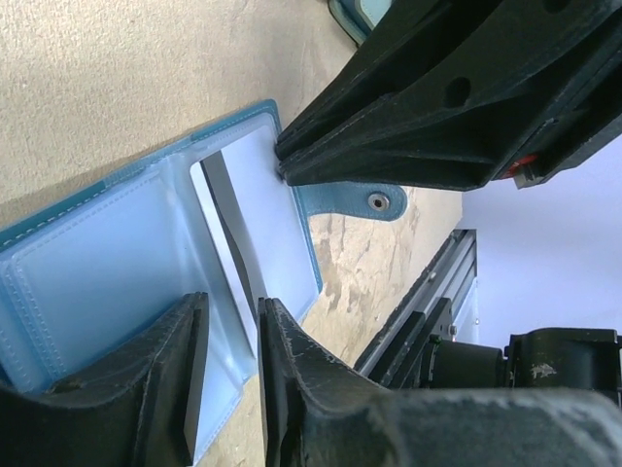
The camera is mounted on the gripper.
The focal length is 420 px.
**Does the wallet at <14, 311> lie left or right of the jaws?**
left

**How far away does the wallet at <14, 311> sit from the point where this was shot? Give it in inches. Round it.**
4

